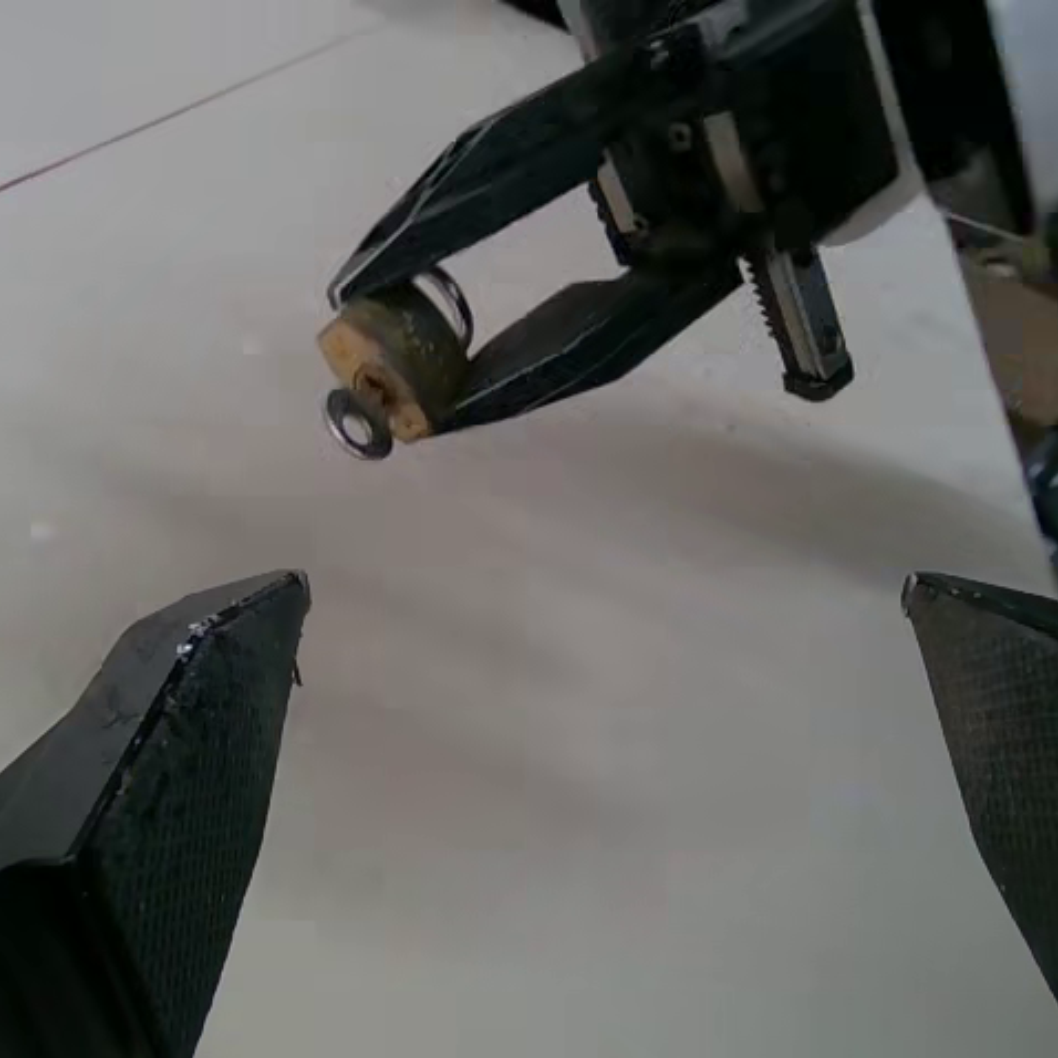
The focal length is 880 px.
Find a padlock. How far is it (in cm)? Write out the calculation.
Pixel: (384, 366)
Endpoints: (373, 294), (422, 436)
Span in pixels = sqrt((422 - 373)^2 + (436 - 294)^2) = 150 px
Actual span ≈ 2.5 cm
Distance = focal length * actual span / span in pixels = 880 * 2.5 / 150 = 14.7 cm
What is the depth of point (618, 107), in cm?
13.9
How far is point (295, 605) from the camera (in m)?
0.10
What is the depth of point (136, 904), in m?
0.06
